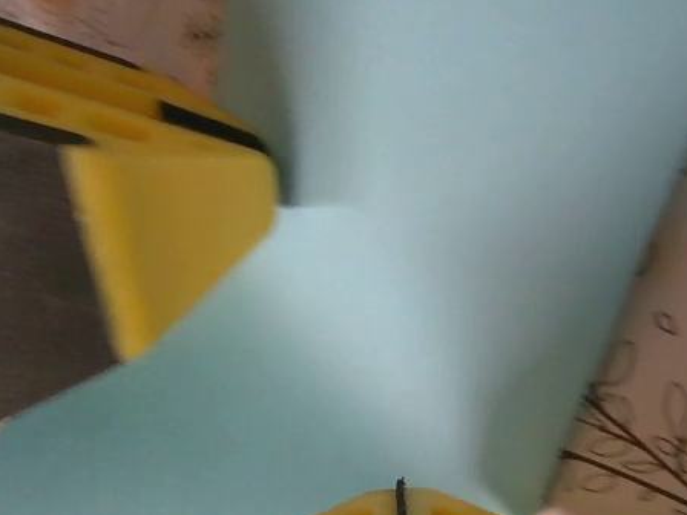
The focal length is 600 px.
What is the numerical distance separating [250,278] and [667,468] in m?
0.092

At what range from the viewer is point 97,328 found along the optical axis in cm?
9.4

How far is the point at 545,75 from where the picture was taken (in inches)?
3.25

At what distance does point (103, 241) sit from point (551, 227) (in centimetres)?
6.4

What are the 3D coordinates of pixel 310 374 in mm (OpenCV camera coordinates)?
(-7, 25, 127)

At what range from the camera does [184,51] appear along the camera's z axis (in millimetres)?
139

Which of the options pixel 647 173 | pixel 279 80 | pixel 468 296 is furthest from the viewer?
pixel 279 80

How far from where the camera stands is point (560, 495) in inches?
3.57

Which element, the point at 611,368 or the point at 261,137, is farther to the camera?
the point at 261,137

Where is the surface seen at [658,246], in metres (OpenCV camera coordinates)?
(0.041, -0.002, 0.075)

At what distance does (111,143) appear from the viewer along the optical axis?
0.088m

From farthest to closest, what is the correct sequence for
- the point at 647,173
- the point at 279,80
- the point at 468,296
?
the point at 279,80 > the point at 468,296 > the point at 647,173

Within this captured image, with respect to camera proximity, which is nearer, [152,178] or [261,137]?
[152,178]

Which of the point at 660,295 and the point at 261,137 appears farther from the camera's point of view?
the point at 261,137

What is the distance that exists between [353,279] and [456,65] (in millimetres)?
43

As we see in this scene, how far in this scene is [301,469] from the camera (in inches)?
5.19

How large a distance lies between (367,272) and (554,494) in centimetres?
5.0

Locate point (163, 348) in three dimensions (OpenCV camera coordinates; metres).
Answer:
(-0.050, 0.026, 0.170)

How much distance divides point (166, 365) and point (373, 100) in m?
0.102

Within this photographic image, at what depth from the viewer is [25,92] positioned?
0.096m

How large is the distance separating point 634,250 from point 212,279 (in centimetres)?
6.8

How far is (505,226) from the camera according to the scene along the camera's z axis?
9.0cm

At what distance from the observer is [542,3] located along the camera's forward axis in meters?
0.081
